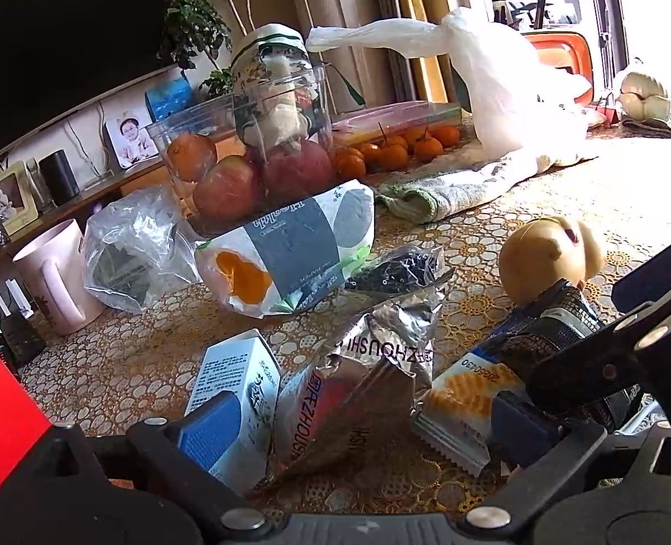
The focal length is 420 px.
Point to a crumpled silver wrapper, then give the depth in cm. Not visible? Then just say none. (365, 371), 13.7 centimetres
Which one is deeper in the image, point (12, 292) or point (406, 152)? point (12, 292)
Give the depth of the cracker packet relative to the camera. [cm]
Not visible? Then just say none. 15.6 centimetres
